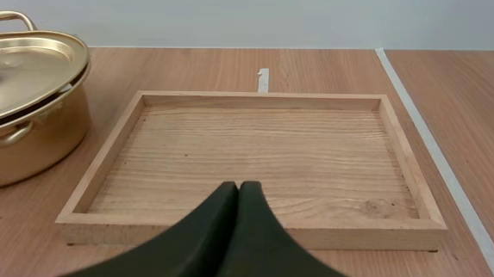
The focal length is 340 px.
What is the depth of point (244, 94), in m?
0.344
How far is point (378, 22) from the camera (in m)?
0.456
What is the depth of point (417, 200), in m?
0.247
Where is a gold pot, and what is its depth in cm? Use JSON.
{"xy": [45, 64], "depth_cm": 29.7}
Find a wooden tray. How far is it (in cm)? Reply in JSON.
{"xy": [332, 160], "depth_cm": 28.9}
